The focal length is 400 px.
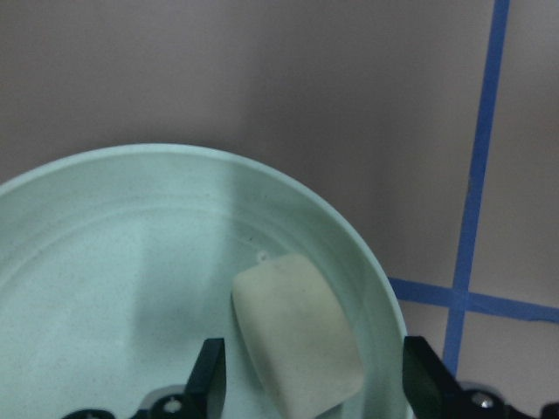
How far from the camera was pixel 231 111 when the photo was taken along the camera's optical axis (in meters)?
0.181

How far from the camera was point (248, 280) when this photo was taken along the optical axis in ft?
0.550

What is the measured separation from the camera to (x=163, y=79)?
0.174 metres

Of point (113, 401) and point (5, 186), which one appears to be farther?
point (113, 401)

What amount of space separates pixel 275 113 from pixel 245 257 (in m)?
0.068

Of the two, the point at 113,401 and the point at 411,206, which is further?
the point at 411,206

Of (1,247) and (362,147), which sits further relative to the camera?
(362,147)

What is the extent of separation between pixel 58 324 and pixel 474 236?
7.83 inches

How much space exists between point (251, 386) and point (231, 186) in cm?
8.8

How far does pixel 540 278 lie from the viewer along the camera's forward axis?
22.4cm

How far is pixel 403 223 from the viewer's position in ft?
0.663

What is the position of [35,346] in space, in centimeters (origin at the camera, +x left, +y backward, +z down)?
(9.5, -15.4, 5.3)

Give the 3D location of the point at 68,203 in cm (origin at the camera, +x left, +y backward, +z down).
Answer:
(8.0, -15.0, -0.2)

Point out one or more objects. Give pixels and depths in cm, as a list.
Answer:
- pale cream bun (296, 350): 16.4 cm

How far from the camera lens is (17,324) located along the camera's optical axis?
15.2cm

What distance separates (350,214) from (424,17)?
0.366 ft

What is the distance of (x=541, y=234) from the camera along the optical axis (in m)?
0.225

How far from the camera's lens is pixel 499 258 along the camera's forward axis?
21.7 centimetres
